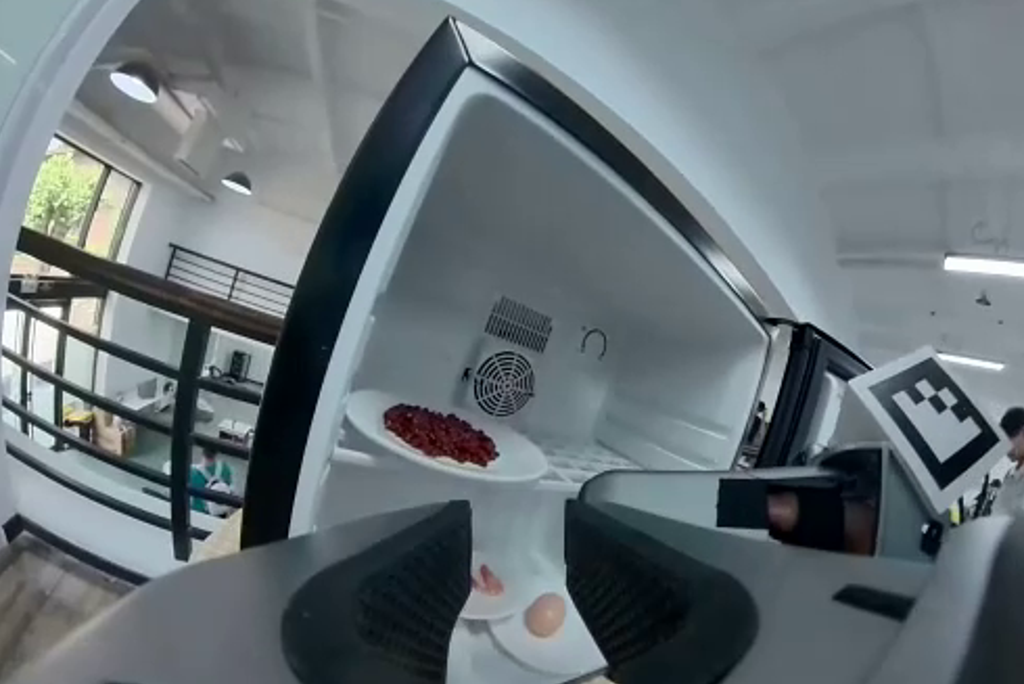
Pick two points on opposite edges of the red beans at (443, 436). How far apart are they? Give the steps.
Actual size: about 8.3 cm
Endpoints: (383, 421), (495, 449)
Size in the image = sqrt((495 - 383)^2 + (449 - 421)^2) = 115 px
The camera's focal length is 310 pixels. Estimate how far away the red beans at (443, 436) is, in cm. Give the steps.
Distance = focal length * actual size / size in the image = 310 * 8.3 / 115 = 22.4 cm
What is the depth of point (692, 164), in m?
1.338
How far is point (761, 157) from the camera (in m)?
1.695
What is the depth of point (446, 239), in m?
0.311
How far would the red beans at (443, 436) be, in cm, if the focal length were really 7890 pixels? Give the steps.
Distance = focal length * actual size / size in the image = 7890 * 8.3 / 115 = 569.5 cm
